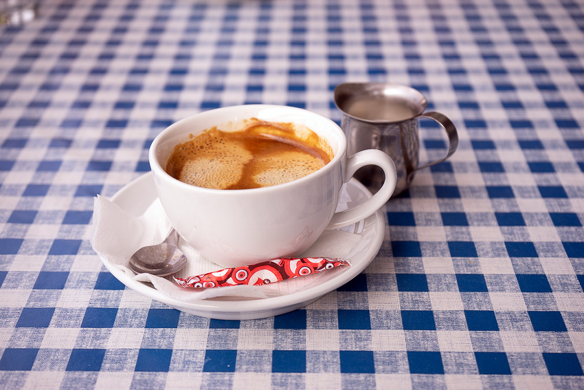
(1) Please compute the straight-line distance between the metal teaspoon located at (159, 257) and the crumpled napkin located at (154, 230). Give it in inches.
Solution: About 1.0 in.
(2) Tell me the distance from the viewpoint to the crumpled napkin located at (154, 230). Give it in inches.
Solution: About 17.6 in.
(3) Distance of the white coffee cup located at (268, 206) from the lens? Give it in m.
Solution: About 0.388 m.
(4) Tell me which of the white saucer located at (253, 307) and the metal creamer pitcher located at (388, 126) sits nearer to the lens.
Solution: The white saucer.
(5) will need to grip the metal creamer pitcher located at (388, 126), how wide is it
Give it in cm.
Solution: About 7.8 cm.
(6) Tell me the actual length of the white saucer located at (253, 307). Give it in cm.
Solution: About 13.9 cm.
